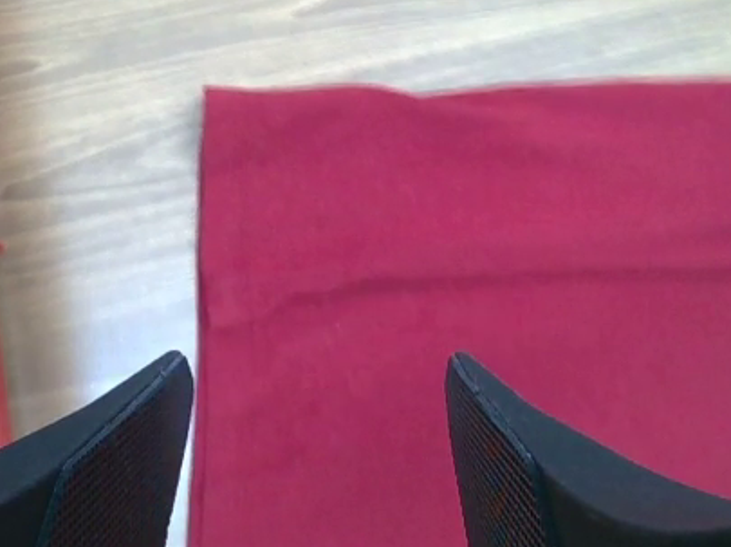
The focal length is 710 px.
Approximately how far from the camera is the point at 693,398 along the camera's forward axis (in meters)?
0.389

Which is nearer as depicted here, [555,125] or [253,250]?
[253,250]

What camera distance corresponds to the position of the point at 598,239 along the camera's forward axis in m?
0.400

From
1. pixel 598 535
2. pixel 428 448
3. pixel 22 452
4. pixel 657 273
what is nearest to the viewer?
pixel 598 535

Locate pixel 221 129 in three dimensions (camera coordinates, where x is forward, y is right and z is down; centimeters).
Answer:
(38.6, -7.9, -7.9)

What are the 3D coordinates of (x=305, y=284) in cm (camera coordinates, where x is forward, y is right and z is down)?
(37.7, -3.2, 0.6)

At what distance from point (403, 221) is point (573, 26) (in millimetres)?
165

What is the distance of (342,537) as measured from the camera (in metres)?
0.355

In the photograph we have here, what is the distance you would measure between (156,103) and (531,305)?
0.237m

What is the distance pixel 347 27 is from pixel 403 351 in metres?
0.192

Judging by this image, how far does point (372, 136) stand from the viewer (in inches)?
15.71

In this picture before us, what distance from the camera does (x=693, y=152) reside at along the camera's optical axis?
41.9 cm

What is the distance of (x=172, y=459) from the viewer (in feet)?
0.436

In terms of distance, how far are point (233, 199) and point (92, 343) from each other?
0.348 feet

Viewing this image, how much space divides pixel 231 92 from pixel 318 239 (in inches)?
3.72

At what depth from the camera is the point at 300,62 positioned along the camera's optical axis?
0.408m

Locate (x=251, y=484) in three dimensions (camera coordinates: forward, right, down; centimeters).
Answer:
(35.6, -5.8, 10.7)

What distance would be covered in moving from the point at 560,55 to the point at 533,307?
0.513 ft

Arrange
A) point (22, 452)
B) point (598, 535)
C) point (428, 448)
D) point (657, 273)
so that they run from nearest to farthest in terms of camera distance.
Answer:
point (598, 535) → point (22, 452) → point (428, 448) → point (657, 273)

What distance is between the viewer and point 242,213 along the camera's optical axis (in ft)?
1.250

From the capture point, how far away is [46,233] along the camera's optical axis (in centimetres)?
37.2

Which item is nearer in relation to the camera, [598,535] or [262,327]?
[598,535]

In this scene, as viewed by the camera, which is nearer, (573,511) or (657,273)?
(573,511)
